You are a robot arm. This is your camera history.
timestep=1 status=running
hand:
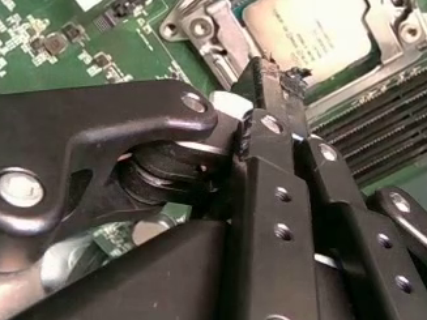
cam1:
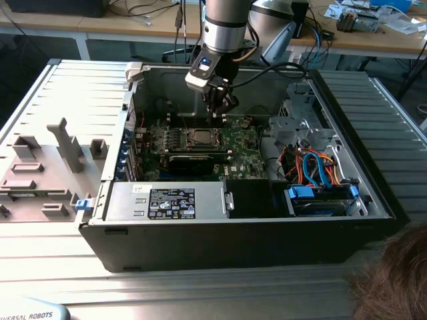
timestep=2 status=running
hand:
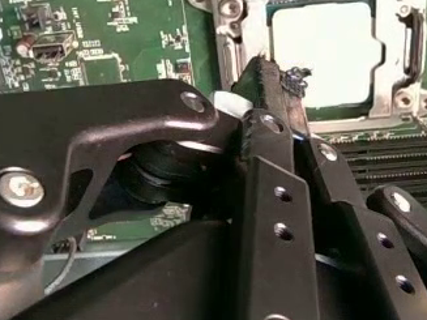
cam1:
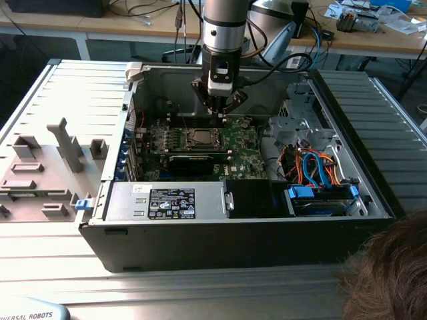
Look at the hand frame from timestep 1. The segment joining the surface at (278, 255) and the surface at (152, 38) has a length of 153 mm.
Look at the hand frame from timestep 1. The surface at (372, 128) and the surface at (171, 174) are 140 mm apart.
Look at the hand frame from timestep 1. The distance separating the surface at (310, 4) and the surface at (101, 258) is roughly 175 mm.
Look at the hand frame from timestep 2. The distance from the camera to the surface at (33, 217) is 71 mm.
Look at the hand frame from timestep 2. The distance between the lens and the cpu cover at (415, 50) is 205 mm.
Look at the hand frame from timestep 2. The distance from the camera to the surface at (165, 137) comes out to 104 mm.
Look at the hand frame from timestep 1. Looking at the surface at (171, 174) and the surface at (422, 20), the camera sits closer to the surface at (171, 174).
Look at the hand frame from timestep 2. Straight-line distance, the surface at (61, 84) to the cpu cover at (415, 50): 150 mm.
